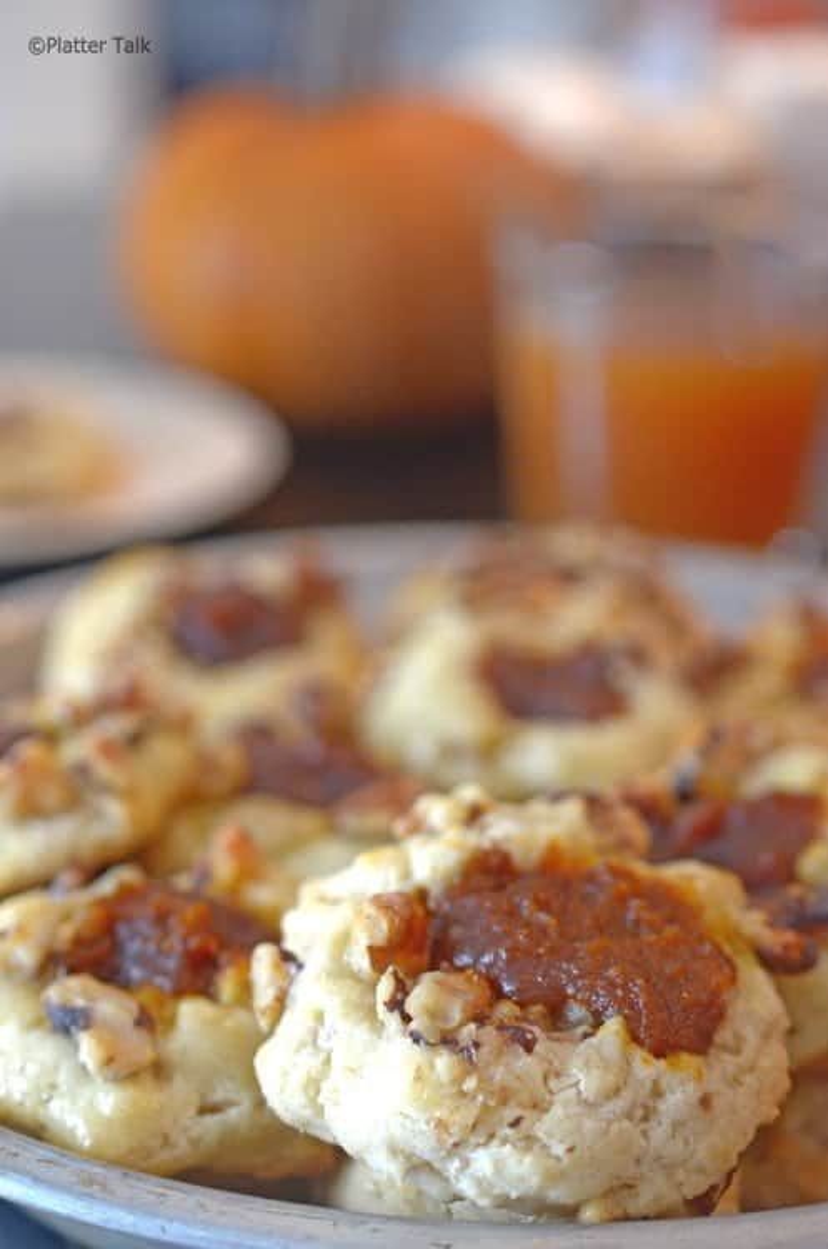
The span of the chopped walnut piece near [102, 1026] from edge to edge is 0.4 in.
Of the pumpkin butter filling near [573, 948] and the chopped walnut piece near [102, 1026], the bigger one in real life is the pumpkin butter filling.
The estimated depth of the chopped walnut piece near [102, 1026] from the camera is 12.2 in.
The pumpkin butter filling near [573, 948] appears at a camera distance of 11.8 in.
